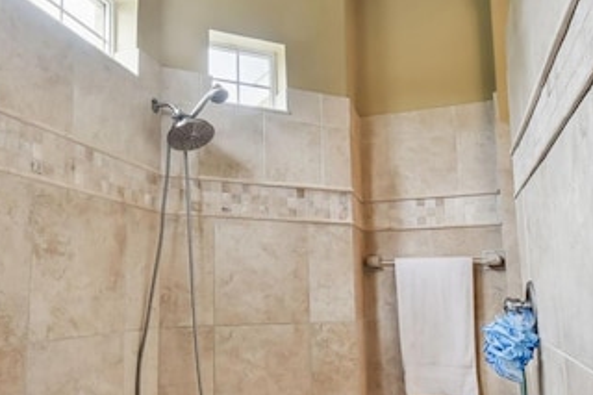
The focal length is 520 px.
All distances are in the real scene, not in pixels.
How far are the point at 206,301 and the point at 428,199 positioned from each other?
1.36 metres

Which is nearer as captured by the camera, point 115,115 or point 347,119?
point 115,115

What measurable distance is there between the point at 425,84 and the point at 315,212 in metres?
1.04

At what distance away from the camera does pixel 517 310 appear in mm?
1859

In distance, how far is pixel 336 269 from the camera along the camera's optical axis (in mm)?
2579

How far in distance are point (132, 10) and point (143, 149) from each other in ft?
1.98

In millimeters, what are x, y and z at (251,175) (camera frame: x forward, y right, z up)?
(2452, -223, 101)

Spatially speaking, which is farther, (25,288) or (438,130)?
(438,130)

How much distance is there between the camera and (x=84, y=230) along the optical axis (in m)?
1.74

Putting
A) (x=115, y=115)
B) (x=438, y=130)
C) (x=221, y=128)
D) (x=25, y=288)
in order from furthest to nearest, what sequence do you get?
(x=438, y=130), (x=221, y=128), (x=115, y=115), (x=25, y=288)

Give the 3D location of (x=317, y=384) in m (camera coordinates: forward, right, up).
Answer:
(2.44, 0.09, -0.88)

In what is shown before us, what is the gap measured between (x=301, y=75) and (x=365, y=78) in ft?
1.87

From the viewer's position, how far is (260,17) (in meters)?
2.63

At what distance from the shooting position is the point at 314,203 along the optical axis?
259cm

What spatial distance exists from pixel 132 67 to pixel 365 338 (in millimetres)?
1821

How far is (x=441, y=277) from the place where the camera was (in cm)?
278

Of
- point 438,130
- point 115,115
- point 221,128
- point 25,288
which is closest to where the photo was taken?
point 25,288

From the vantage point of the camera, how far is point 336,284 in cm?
256

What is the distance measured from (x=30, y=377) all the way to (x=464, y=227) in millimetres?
2197

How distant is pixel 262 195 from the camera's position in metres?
2.46

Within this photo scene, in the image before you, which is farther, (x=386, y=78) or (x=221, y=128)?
(x=386, y=78)

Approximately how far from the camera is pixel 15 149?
57.9 inches

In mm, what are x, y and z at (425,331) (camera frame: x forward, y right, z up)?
(2772, 651, -694)
